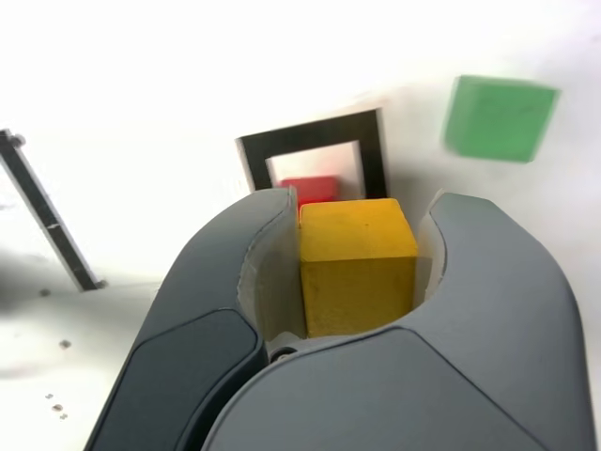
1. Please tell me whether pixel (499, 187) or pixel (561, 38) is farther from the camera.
The more distant is pixel (499, 187).
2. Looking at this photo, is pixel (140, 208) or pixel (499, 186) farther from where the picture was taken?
My answer is pixel (140, 208).
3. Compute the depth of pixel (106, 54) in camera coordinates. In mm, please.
239 mm, roughly.
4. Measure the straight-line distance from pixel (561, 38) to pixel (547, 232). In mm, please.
Around 128 mm, point to point.
